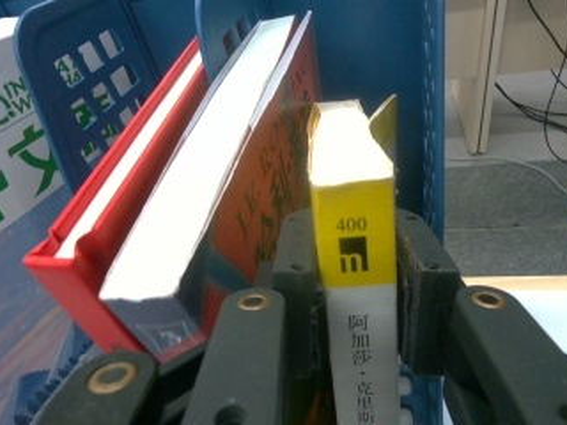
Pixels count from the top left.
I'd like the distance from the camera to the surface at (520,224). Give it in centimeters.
120.5 centimeters.
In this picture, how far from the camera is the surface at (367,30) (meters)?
0.206 meters.
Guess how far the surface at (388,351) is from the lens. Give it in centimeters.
8.2 centimeters.
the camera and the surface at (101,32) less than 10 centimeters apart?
No.
